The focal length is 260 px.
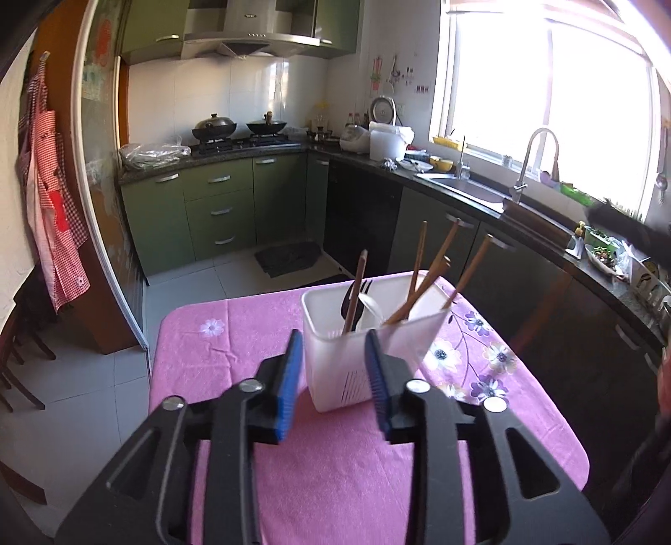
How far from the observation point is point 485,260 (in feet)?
2.734

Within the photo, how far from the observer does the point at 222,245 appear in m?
1.698

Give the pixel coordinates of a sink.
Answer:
[466,185]

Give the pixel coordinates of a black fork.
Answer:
(365, 289)

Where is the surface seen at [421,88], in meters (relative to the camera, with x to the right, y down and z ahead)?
(0.591, -1.242, 1.309)

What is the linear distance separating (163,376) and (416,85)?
194.4 centimetres

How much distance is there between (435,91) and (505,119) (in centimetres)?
48.1

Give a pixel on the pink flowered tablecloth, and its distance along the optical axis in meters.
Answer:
(227,352), 0.355 meters

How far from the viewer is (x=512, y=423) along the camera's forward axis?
0.052 meters

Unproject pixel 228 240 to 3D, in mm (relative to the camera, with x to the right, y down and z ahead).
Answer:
(-732, -242, 1708)

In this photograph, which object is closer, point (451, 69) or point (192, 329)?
point (192, 329)

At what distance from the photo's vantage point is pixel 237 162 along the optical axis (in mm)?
1439

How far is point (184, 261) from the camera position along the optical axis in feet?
5.232

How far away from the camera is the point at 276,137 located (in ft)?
5.748

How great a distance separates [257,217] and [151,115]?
1.216 m

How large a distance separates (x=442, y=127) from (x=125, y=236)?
7.035 ft

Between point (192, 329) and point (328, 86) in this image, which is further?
point (328, 86)

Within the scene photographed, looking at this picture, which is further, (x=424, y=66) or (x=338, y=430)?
(x=424, y=66)

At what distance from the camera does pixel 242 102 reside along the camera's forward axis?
1.639m

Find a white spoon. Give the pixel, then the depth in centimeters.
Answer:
[371,310], 22.8 centimeters

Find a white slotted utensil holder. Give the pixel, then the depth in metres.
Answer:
[336,377], 0.240 metres

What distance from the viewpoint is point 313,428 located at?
27.3 cm
